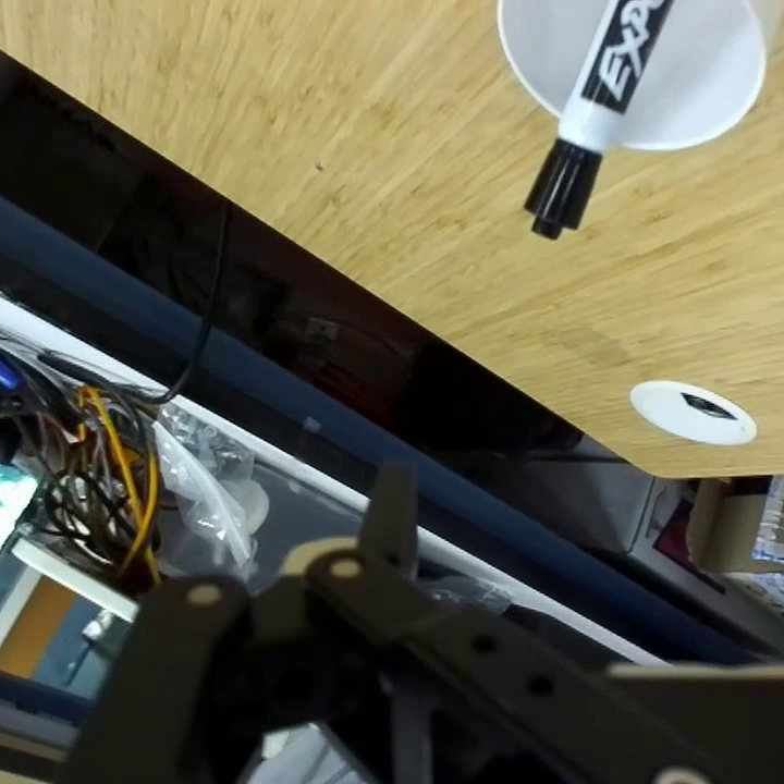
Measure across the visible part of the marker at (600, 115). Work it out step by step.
Actual size ≈ 1.6 cm
Opposite edges: (567, 101), (619, 123)
Size in the image = √((619 - 567)² + (123 - 101)²) = 56 px
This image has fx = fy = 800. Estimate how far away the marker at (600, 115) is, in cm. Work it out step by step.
Depth = focal length · actual size / size in the image = 800 · 1.6 / 56 = 22.9 cm
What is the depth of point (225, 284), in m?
1.179
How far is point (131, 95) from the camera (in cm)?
50.8
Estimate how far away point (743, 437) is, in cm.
61.6
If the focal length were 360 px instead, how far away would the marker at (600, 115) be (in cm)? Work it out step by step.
Depth = focal length · actual size / size in the image = 360 · 1.6 / 56 = 10.3 cm
